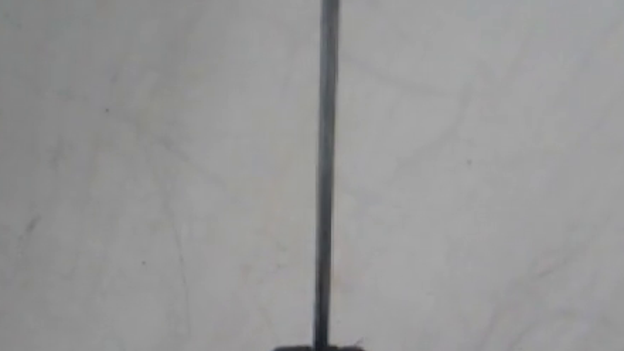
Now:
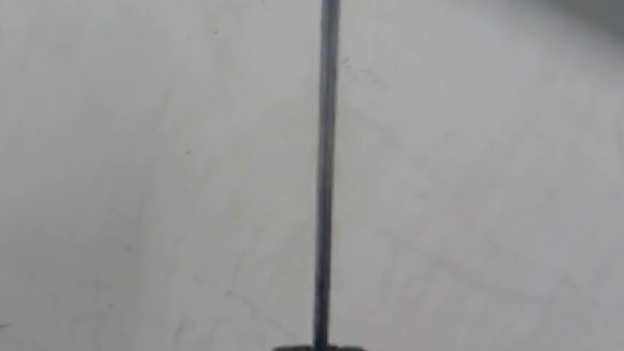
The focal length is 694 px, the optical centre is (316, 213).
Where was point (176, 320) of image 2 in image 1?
[50, 145]
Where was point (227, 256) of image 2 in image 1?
[100, 65]
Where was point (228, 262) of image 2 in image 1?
[102, 72]
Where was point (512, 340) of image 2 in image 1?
[425, 141]
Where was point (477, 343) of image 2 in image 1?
[387, 147]
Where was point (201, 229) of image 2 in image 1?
[66, 34]
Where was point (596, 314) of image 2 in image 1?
[515, 105]
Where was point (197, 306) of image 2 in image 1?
[73, 127]
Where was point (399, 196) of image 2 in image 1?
out of view
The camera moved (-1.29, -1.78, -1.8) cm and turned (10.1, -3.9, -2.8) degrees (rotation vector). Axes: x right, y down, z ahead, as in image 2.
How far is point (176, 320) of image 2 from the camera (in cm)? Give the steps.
In image 1: (50, 145)
Lens distortion: small
Corrected for the turn = (50, 145) rotated by (-10.1, 3.9, 2.8) degrees = (104, 256)
Parallax in x = 104 - 176 = -72 px
Pixels from centre = 104 - 316 = -212 px
Depth = (focal length * move right - pixels from centre * move ahead) / parallax = (694 * (-1.29) - (-212) * (-1.8)) / (-72) = (-895.26 - 381.6) / (-72) = -1276.86 / (-72) = 17.7 cm
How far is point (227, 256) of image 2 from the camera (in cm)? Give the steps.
In image 1: (100, 65)
Lens distortion: small
Corrected for the turn = (100, 65) rotated by (-10.1, 3.9, 2.8) degrees = (159, 182)
Parallax in y = 182 - 256 = -74 px
Pixels from centre = 182 - 213 = -31 px
Depth = (focal length * move down - pixels from centre * move ahead) / parallax = (694 * (-1.78) - (-31) * (-1.8)) / (-74) = (-1235.32 - 55.8) / (-74) = -1291.12 / (-74) = 17.4 cm
